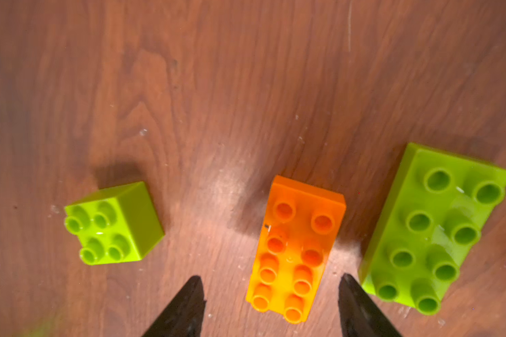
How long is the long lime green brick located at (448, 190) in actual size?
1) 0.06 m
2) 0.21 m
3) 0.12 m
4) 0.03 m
1) 0.06 m

